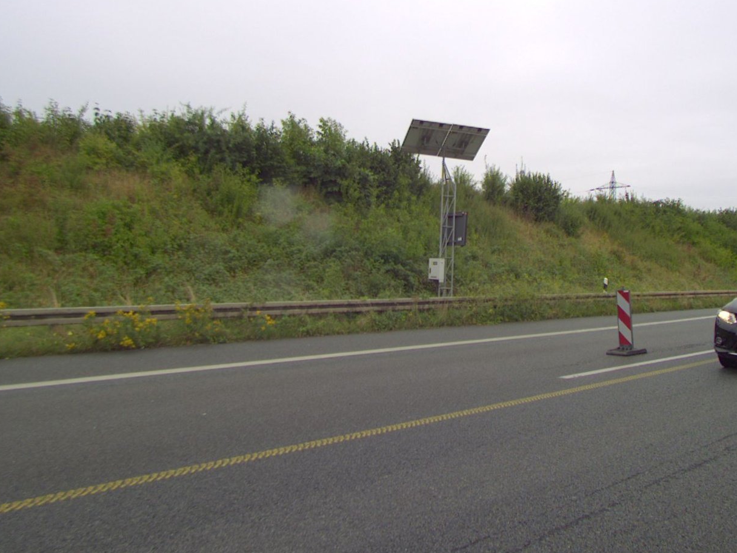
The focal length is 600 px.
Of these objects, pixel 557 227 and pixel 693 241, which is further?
pixel 693 241

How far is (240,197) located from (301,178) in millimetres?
4780

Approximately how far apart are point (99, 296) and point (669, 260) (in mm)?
36016

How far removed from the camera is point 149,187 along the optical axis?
20.5 meters

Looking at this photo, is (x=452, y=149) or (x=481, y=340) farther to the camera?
(x=452, y=149)

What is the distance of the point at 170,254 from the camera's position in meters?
17.8

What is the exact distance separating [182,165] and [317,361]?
48.9ft

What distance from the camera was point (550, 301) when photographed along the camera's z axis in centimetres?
2024

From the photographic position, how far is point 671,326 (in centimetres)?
1636

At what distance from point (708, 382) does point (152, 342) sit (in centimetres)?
958

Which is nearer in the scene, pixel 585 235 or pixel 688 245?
pixel 585 235

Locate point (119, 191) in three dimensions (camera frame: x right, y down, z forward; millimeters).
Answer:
(-7941, -2633, 19720)

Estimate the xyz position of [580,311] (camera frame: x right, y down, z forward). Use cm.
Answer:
(741, 119, 2060)

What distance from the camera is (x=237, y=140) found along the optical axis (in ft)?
76.4

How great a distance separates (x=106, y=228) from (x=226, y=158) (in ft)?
22.1

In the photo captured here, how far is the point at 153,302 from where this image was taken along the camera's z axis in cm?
1404

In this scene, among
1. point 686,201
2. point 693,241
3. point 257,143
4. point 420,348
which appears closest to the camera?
point 420,348

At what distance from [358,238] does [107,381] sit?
15322 mm

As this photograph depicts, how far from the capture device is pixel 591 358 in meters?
10.4

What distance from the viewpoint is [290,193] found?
81.4ft

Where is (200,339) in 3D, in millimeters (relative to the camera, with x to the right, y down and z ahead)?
(-3366, 1234, 12393)

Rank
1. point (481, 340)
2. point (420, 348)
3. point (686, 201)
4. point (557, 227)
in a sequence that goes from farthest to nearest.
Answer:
point (686, 201) → point (557, 227) → point (481, 340) → point (420, 348)

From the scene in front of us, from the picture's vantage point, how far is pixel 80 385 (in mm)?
7919
